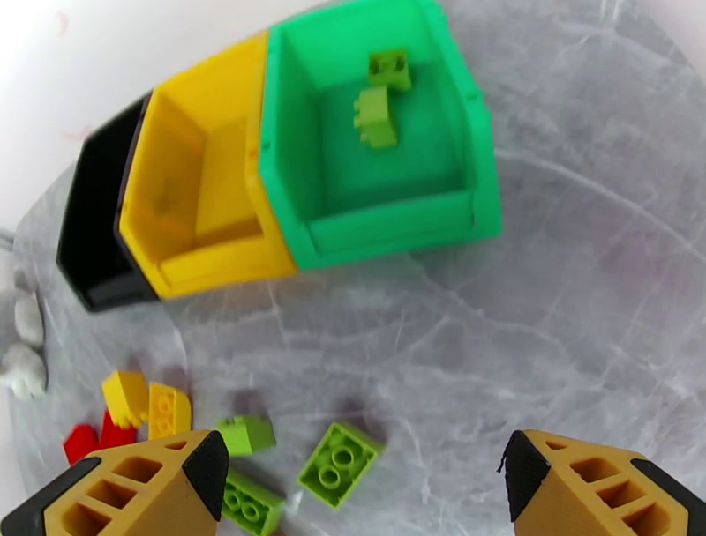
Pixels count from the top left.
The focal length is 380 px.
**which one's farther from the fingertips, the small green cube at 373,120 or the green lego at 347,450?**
the small green cube

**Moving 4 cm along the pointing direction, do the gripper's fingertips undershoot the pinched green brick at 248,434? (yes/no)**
yes

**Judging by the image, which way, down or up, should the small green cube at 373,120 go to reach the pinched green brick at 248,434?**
down

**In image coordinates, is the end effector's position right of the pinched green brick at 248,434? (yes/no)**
yes

